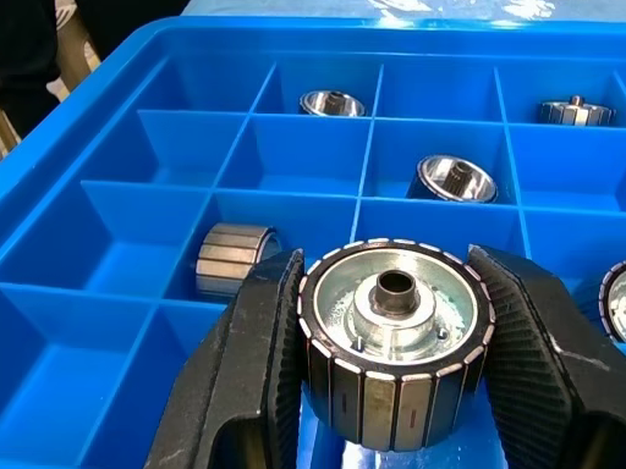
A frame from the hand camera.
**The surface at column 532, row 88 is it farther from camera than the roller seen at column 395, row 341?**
yes

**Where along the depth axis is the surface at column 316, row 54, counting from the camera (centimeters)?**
around 23.2 centimeters

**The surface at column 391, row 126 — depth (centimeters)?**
around 20.0 centimeters

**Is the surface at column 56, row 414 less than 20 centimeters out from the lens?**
yes

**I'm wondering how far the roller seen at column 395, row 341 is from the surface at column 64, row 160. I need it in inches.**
around 6.4 inches

